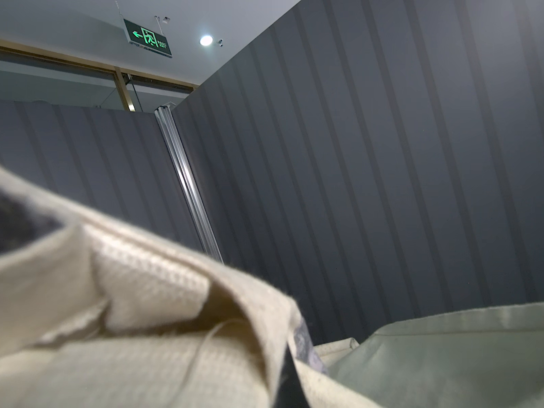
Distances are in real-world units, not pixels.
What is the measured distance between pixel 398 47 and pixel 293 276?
1.644ft

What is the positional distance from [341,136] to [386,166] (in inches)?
3.99

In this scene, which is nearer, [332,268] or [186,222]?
[332,268]

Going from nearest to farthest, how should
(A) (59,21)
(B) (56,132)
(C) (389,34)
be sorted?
(C) (389,34)
(B) (56,132)
(A) (59,21)

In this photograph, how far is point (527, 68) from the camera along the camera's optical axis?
1.103 feet

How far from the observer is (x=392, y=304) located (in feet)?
1.650

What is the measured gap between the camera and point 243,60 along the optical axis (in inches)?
20.67

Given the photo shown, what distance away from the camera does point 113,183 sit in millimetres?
519

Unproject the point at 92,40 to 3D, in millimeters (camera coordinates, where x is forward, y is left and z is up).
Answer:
(1677, 1353, 1152)

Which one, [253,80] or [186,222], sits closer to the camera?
[253,80]

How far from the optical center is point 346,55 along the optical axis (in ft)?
1.416

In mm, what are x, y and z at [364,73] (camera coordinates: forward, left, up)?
(426, -169, 224)

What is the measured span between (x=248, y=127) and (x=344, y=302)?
0.460m

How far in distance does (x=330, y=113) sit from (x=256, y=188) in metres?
0.243

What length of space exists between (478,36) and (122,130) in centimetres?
71.7

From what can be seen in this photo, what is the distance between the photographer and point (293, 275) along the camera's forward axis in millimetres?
604

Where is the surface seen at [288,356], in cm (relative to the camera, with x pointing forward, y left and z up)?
(7.1, -0.5, -4.4)

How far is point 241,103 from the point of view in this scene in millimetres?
555

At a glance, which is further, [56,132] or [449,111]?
[56,132]

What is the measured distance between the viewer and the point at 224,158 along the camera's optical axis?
0.618 m

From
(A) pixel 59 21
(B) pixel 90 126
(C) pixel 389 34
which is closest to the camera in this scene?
(C) pixel 389 34

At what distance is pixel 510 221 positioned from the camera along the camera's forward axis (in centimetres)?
38.3

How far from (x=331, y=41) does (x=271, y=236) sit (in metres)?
0.422
